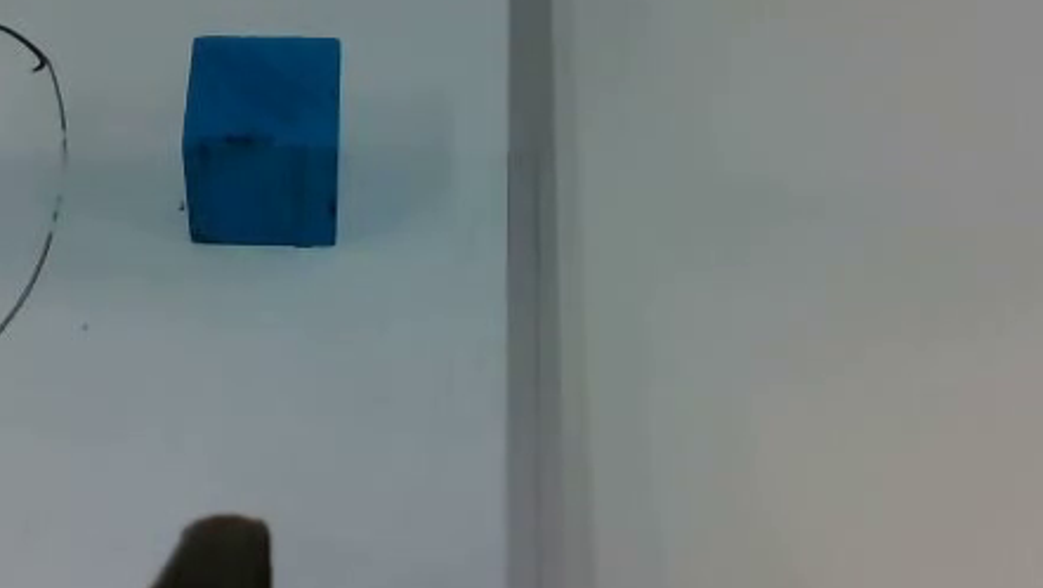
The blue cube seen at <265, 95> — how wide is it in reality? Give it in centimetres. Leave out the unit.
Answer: 4.8
